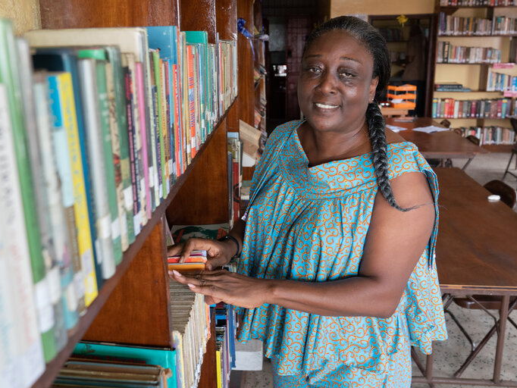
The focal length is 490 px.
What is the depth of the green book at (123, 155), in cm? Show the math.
Edges: (114, 46), (128, 242)
Actual span ≈ 24.3 cm
Span in pixels = sqrt((128 - 114)^2 + (242 - 46)^2) = 196 px
Distance = focal length * actual span / span in pixels = 490 * 24.3 / 196 = 60.8 cm
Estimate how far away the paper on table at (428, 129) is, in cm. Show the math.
Edges: (412, 129), (449, 129)
Actual span ≈ 40.5 cm
Span in pixels = 449 - 412 = 37 px
Distance = focal length * actual span / span in pixels = 490 * 40.5 / 37 = 536.4 cm
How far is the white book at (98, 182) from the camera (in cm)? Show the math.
Edges: (85, 58), (111, 277)
Actual span ≈ 24.4 cm
Span in pixels = sqrt((111 - 85)^2 + (277 - 58)^2) = 221 px
Distance = focal length * actual span / span in pixels = 490 * 24.4 / 221 = 54.1 cm
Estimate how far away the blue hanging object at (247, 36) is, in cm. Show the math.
Edges: (237, 20), (255, 53)
Actual span ≈ 22.7 cm
Span in pixels = sqrt((255 - 237)^2 + (53 - 20)^2) = 38 px
Distance = focal length * actual span / span in pixels = 490 * 22.7 / 38 = 292.7 cm
